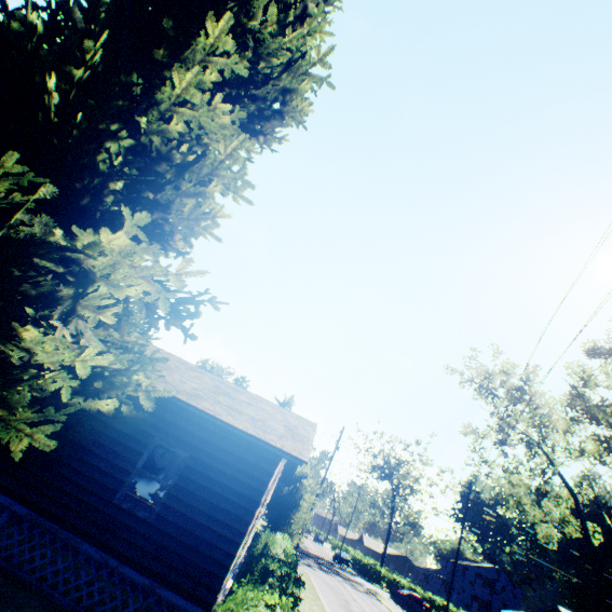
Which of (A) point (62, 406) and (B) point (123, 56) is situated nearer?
(A) point (62, 406)

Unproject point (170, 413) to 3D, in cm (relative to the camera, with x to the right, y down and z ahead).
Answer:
(-356, 286, 899)

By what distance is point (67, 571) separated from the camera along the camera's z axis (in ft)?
27.9

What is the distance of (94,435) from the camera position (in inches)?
338

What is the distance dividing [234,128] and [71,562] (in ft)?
36.5

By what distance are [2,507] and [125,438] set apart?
280 cm

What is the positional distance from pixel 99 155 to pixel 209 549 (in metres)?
8.57

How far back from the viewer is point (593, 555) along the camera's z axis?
20123mm

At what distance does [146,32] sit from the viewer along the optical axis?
8581mm

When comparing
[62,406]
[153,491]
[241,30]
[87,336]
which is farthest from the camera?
[153,491]

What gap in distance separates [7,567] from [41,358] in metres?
5.38

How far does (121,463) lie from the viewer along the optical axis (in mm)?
8316

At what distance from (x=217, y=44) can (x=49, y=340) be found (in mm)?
6977

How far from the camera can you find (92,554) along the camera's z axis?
730cm

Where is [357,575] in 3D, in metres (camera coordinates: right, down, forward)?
(7.49, 39.12, 48.19)

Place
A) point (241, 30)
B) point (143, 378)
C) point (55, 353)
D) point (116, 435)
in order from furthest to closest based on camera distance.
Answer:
1. point (241, 30)
2. point (116, 435)
3. point (143, 378)
4. point (55, 353)

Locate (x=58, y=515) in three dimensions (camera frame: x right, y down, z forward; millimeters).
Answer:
(-5586, 4758, 7695)

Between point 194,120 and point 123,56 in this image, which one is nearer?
point 194,120

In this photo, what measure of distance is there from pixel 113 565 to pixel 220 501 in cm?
242

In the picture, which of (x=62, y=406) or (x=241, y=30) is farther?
(x=241, y=30)

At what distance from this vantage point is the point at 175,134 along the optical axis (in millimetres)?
7629

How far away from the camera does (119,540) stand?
297 inches

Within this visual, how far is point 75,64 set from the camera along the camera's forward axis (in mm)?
6863
